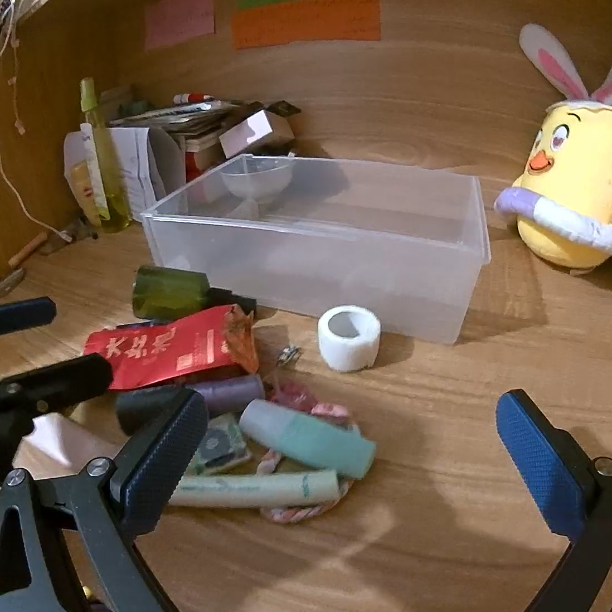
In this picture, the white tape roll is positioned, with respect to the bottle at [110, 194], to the right.
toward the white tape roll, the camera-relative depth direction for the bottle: closer
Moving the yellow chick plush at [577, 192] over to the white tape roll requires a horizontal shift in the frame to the left.
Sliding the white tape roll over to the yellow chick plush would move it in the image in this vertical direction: up.
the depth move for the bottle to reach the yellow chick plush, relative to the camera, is closer
